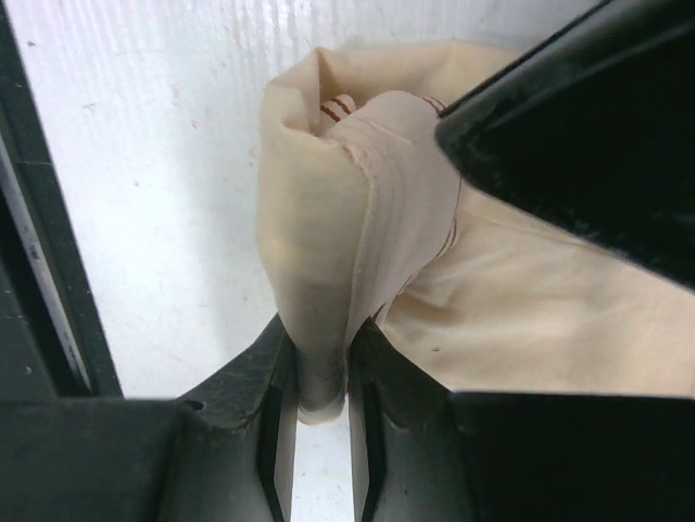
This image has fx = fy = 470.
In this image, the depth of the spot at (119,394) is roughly 20cm.
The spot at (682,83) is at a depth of 5cm.
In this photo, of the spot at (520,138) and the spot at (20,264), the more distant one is the spot at (20,264).
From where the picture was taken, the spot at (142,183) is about 15cm away.
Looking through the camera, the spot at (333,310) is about 11cm away.
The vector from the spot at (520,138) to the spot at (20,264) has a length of 19cm.
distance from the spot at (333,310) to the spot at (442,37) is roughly 7cm
